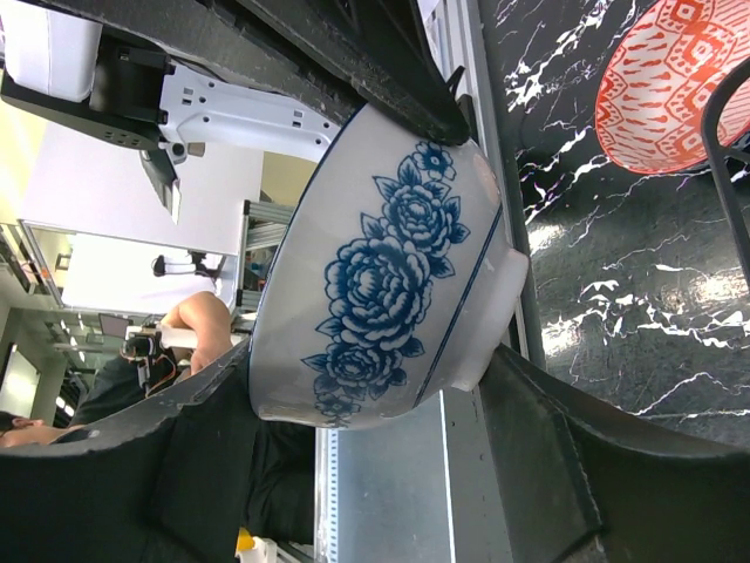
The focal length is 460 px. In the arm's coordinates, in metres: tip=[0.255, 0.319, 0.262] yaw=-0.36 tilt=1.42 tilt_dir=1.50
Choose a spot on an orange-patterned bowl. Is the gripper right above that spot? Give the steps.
Orange-patterned bowl: pixel (686, 43)
Spot straight below the gripper: right of the image
Offset right in the image ≈ 0.031 m, after correcting for the viewing angle (in raw pixels, the point is left of the landing spot)
Offset up in the image ≈ 0.223 m
Image right, in the arm's axes = (cos(yaw), sin(yaw)) = (cos(-0.36), sin(-0.36)) = (0.936, -0.352)
Image up, in the arm's axes = (-sin(yaw), cos(yaw)) = (0.352, 0.936)
Move = offset right × image right + offset up × image up = 0.031 × (0.936, -0.352) + 0.223 × (0.352, 0.936) = (0.108, 0.198) m
Goal = tip + move = (0.255, 0.319) + (0.108, 0.198) = (0.363, 0.517) m
Length of the move = √(0.108² + 0.198²) = 0.226 m
Lined up (within 0.02 m)? 0.226 ≥ 0.02, so no
